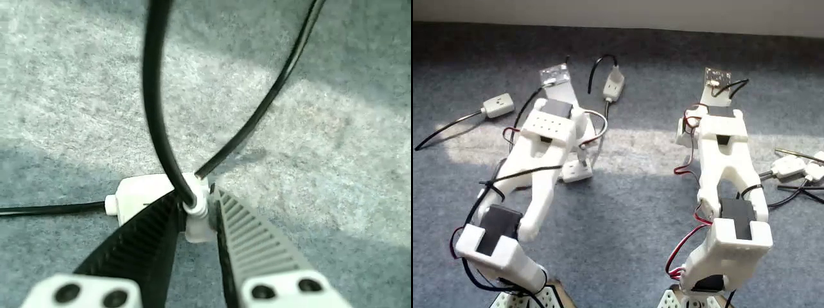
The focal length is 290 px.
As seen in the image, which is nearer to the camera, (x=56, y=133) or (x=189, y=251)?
(x=56, y=133)

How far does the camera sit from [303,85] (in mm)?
166

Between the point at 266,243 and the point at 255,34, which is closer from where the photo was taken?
the point at 266,243

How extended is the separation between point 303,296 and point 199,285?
135 mm

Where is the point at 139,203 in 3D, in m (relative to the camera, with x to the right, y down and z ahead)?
(-0.033, 0.025, 0.145)

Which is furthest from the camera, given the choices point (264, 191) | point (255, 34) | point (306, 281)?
point (264, 191)

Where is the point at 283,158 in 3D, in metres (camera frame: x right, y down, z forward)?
(0.047, 0.003, 0.176)

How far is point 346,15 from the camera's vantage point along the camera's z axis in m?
0.160

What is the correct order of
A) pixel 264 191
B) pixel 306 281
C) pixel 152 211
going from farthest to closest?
pixel 264 191 → pixel 152 211 → pixel 306 281

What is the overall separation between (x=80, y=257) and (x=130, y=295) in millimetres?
125

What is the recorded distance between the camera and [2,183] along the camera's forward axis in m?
0.161

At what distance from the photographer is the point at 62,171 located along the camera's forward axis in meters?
0.163

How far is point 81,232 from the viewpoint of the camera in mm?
173

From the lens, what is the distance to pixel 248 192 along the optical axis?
18.0cm

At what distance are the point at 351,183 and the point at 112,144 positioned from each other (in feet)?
0.490

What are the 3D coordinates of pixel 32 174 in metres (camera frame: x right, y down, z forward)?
(-0.096, 0.011, 0.161)

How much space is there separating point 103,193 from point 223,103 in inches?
3.41

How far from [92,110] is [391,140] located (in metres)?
0.179

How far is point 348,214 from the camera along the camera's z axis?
19.1 centimetres

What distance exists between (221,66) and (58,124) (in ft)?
0.307

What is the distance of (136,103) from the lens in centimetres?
15.8

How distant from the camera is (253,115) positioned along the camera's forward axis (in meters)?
0.167

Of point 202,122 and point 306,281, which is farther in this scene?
point 202,122
